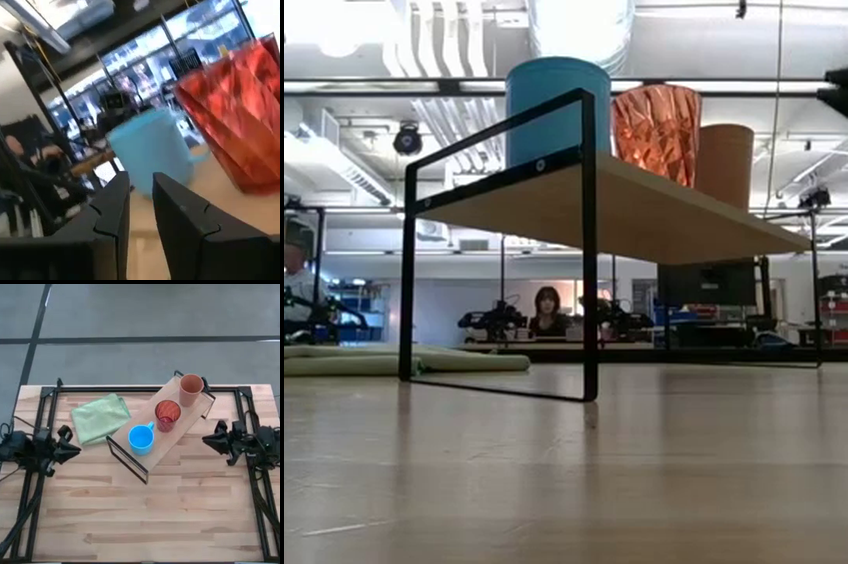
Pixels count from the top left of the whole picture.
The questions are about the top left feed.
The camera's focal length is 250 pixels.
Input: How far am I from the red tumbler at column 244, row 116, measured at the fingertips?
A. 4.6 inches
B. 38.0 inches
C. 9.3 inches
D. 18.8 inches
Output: A.
